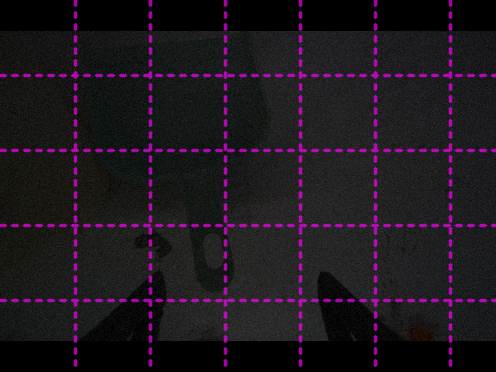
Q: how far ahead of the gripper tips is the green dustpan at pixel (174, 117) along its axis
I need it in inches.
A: Approximately 4 inches
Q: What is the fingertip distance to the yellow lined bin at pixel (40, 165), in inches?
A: Approximately 5 inches
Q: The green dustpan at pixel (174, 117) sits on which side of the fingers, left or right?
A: Left
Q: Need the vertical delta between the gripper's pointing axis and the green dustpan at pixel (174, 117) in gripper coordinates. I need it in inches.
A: Up by 3 inches
